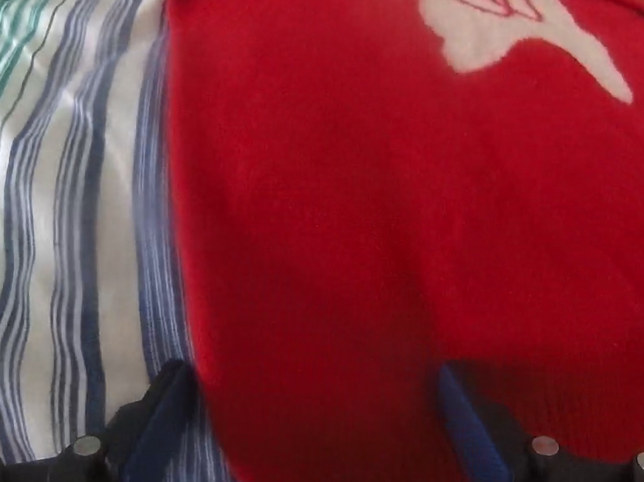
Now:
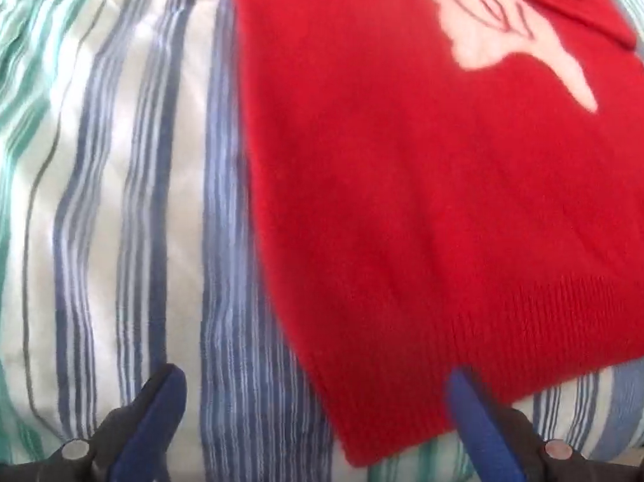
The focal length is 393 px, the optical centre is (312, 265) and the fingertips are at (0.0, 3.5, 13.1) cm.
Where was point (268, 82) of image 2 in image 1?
[203, 138]
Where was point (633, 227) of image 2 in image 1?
out of view
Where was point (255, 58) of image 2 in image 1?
[187, 109]
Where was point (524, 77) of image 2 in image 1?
[537, 69]
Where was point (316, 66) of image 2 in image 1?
[266, 102]
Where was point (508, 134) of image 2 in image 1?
[522, 149]
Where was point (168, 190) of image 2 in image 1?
[98, 308]
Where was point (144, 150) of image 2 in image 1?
[66, 259]
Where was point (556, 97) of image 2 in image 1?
[579, 89]
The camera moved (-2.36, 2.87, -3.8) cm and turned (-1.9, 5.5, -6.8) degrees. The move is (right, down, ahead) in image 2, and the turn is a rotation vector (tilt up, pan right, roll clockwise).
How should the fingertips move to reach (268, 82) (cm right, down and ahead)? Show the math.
Match in image 1: (203, 138)
Lens distortion: significant, but it mostly cancels in the depth
With the camera's turn undone = (203, 138) rotated by (1.9, -5.5, 6.8) degrees = (177, 104)
Parallax in x = 177 - 268 = -91 px
Pixels from centre = 177 - 312 = -135 px
Depth = (focal length * move right - pixels from centre * move ahead) / parallax = (393 * (-2.36) - (-135) * (-3.8)) / (-91) = (-927.48 - 513) / (-91) = -1440.48 / (-91) = 15.8 cm
Right of the camera ~ -1.9 cm
Down from the camera ~ -8.0 cm
Offset = (right, down, depth) - fingertips = (-1.9, -8.0, 15.8) - (0.0, 3.5, 13.1) = (-1.9, -11.5, 2.7) cm
Is that point where the fingertips would close? no
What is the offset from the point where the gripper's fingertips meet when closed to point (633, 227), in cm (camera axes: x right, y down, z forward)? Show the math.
Match in image 1: out of view, so can't triangulate
Depth ~ 17.0 cm
Right of the camera ~ 18.5 cm
Down from the camera ~ -2.2 cm
Offset = (right, down, depth) - fingertips = (18.5, -2.2, 17.0) - (0.0, 3.5, 13.1) = (18.5, -5.7, 3.9) cm
Is that point where the fingertips would close? no
